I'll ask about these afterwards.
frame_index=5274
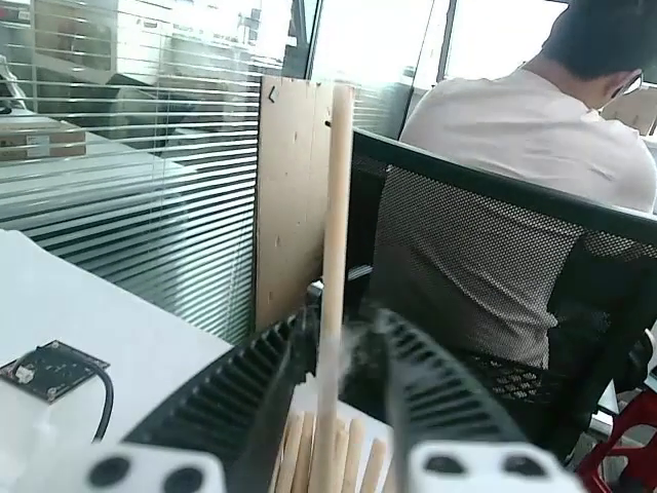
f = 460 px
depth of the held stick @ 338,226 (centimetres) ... 12.8
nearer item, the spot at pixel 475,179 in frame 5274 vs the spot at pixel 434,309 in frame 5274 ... spot at pixel 475,179 in frame 5274
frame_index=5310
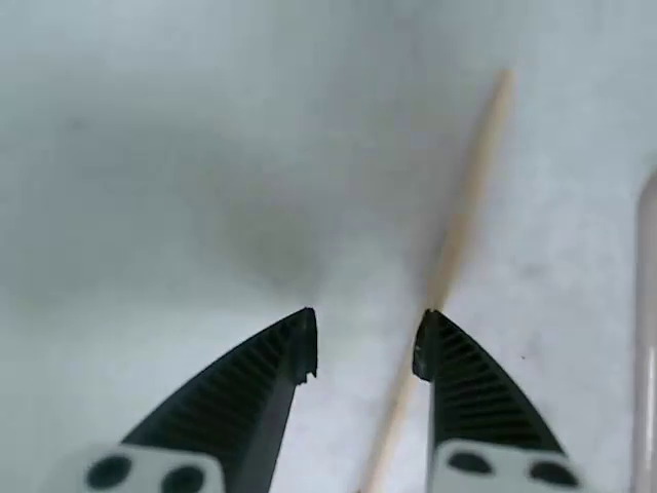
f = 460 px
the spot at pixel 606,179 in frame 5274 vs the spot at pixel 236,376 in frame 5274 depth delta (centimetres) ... 56.7
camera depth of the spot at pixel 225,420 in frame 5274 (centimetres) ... 9.0
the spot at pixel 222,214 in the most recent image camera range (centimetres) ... 12.7
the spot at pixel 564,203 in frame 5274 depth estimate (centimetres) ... 54.7
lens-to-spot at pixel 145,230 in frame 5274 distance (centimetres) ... 98.7
